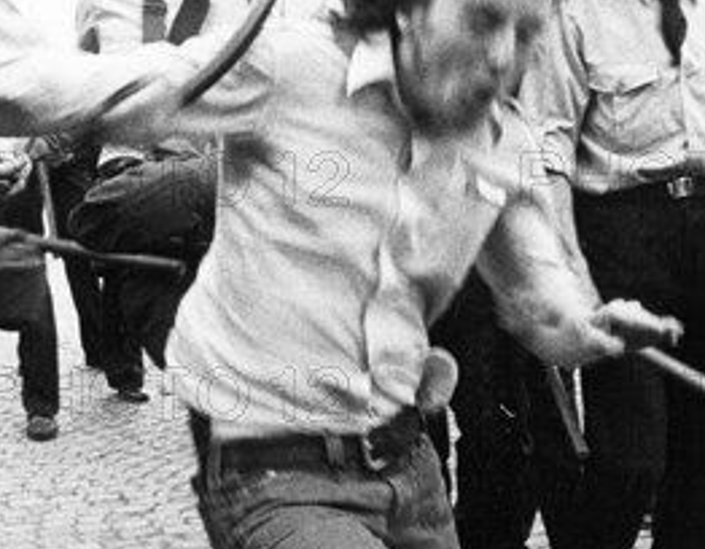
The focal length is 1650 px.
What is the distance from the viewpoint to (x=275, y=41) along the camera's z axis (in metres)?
2.58

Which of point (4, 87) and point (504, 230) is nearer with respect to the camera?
point (4, 87)

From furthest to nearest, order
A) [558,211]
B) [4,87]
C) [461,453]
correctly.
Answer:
[461,453] → [558,211] → [4,87]

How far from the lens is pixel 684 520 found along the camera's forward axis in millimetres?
3957

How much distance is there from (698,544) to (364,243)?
1727mm

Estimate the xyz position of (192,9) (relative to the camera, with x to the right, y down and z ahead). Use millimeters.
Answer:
(-375, -619, 3867)

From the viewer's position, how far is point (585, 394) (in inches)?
152

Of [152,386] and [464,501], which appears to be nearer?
[464,501]

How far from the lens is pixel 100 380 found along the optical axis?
8.10m

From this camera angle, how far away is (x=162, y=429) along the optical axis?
275 inches

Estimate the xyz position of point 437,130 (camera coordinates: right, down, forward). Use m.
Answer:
(0.13, -0.22, 2.55)

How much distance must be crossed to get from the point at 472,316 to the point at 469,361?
0.13 metres

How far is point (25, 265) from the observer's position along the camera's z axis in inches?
98.5

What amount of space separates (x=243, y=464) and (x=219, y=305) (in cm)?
26

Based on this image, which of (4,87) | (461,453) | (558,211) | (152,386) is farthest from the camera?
(152,386)

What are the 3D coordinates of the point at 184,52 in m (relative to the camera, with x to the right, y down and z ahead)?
(-0.25, -0.33, 2.48)

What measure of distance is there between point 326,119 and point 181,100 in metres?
0.27

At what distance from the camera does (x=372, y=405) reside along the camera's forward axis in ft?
8.54

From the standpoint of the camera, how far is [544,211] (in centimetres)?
295

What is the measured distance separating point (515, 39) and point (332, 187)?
354 millimetres

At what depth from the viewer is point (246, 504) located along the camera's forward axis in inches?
102

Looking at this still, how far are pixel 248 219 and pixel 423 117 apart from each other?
32 centimetres

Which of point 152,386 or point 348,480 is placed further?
point 152,386
